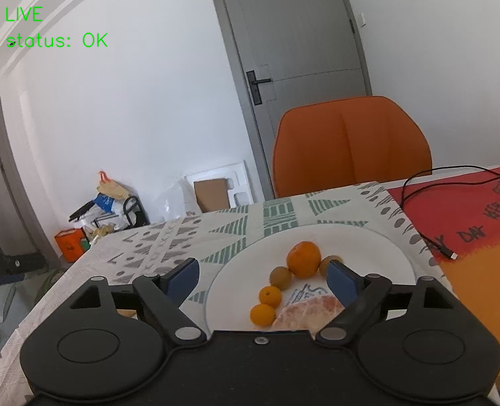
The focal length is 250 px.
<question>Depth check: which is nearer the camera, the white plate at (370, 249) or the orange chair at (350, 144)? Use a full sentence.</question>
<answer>Between the white plate at (370, 249) and the orange chair at (350, 144), the one more in the foreground is the white plate.</answer>
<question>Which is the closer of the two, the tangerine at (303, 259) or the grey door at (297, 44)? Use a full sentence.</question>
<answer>Looking at the tangerine at (303, 259) and the grey door at (297, 44), the camera sits closer to the tangerine.</answer>
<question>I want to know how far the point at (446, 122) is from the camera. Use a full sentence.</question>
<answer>The point at (446, 122) appears at a camera distance of 71.0 cm.</answer>
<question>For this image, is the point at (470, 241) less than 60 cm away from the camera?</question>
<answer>Yes</answer>
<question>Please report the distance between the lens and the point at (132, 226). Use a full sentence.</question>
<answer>Measured from the camera, the point at (132, 226) is 175.3 cm away.</answer>
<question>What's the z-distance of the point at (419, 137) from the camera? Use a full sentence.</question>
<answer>The z-distance from the camera to the point at (419, 137) is 56.4 cm.</answer>
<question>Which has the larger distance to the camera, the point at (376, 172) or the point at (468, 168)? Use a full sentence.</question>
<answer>Between the point at (376, 172) and the point at (468, 168), the object deeper in the scene is the point at (376, 172).</answer>
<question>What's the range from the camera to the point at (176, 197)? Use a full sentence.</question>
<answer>The estimated depth of the point at (176, 197) from the camera is 166.0 cm.</answer>
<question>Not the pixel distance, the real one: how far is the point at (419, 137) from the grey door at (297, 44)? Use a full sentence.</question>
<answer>The 3D distance between the point at (419, 137) and the grey door at (297, 44) comes to 114.7 cm.</answer>
